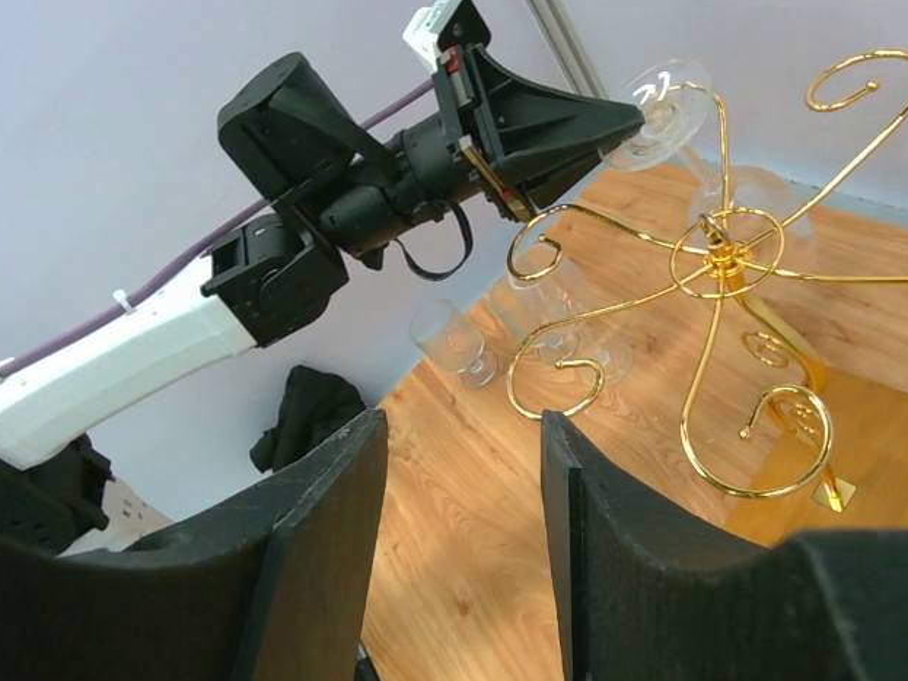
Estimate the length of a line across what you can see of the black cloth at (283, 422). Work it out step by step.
True span ≈ 15.5 cm
Edge pixels: (252, 447), (342, 378)
Span in pixels = √((342 − 252)² + (447 − 378)²) = 113 px
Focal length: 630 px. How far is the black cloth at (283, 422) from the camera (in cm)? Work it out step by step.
Depth = focal length × true span ÷ span in pixels = 630 × 15.5 ÷ 113 = 86.4 cm
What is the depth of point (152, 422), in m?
0.815
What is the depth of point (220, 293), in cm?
39.1
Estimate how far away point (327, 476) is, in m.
0.100
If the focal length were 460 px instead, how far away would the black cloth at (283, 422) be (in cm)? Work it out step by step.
Depth = focal length × true span ÷ span in pixels = 460 × 15.5 ÷ 113 = 63.1 cm
